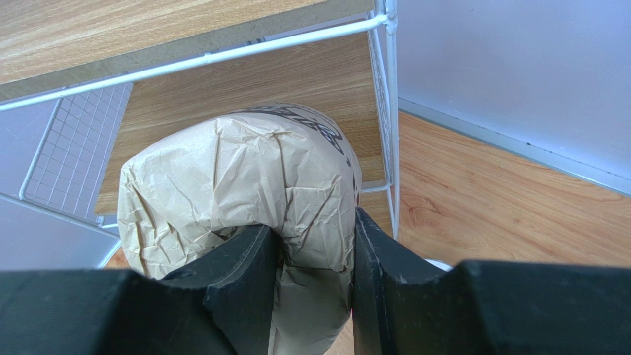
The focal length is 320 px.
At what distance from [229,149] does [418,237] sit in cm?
41.5

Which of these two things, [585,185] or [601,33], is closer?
[601,33]

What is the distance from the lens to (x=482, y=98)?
46.9cm

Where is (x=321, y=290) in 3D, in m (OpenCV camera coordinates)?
(0.004, 0.044, 0.122)

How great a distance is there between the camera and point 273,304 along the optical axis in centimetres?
12.4

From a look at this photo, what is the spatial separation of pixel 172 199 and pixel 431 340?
99mm

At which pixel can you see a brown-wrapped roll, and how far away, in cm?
(244, 178), 11.2 cm

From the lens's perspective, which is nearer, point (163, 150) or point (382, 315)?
point (382, 315)

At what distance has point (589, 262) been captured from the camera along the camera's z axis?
1.318 feet

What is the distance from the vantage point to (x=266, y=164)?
0.110 meters

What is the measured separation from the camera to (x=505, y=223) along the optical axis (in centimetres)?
44.7

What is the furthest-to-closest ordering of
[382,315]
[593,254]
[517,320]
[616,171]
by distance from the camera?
1. [616,171]
2. [593,254]
3. [382,315]
4. [517,320]

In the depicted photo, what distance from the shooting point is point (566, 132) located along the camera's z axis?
43.3 cm

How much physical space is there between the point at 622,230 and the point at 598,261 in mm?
54

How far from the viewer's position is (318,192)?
4.38 inches

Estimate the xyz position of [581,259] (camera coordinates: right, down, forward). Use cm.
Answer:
(34.8, 10.7, 40.5)

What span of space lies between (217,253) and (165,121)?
0.305 meters

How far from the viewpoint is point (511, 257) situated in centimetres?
42.6
